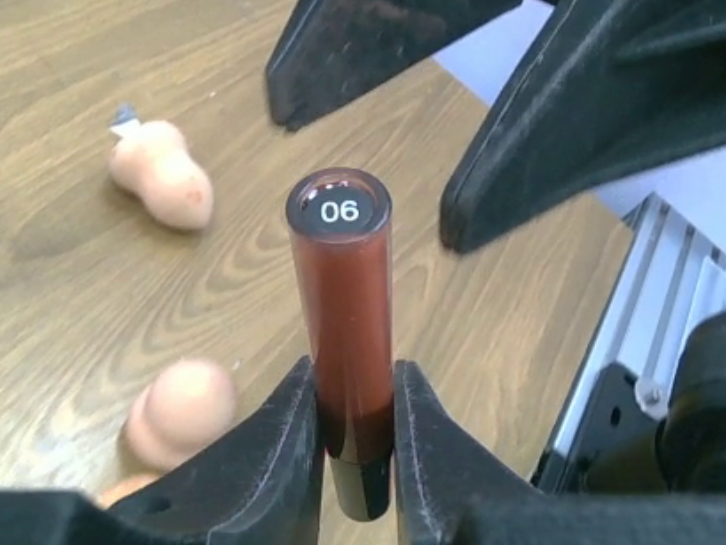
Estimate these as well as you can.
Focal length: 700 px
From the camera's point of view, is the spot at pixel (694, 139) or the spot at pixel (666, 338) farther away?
spot at pixel (666, 338)

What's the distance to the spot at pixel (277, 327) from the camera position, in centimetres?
34.9

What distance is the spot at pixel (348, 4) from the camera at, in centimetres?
12.8

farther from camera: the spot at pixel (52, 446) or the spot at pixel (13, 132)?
spot at pixel (13, 132)

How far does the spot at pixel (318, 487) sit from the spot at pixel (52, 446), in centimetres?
22.4

